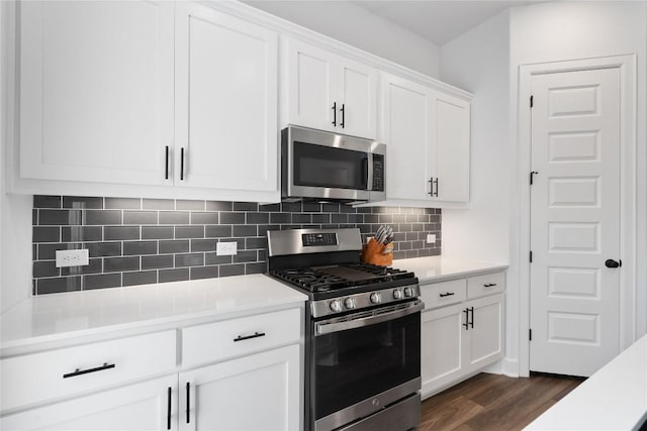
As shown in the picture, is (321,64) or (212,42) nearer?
(212,42)

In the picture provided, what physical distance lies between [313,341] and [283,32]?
5.58 feet

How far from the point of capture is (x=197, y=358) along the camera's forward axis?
1442 millimetres

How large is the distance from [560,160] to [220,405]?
9.87ft

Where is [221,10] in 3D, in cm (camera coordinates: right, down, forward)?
(-52, -105, 182)

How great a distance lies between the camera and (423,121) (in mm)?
2785

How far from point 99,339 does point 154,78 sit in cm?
115

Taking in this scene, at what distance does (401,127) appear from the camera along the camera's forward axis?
2645 millimetres

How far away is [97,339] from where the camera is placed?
4.08ft

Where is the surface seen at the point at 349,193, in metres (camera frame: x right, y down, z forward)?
(0.16, -0.14, 2.23)

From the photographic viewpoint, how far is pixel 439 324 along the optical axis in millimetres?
2445

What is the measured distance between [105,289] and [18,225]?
0.48m

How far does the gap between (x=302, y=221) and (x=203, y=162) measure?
2.93 ft

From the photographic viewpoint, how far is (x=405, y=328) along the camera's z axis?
208cm

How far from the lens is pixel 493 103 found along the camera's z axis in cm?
311

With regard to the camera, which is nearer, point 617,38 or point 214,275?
point 214,275

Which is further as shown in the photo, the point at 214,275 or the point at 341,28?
the point at 341,28

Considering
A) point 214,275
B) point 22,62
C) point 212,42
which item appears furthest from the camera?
point 214,275

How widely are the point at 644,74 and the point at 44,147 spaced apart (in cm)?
383

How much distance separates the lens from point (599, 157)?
2.78 m

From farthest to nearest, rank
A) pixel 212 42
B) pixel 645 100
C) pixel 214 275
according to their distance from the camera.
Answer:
1. pixel 645 100
2. pixel 214 275
3. pixel 212 42

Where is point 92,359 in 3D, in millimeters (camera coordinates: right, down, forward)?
(-807, 505, 1237)

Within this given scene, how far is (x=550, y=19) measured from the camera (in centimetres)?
289
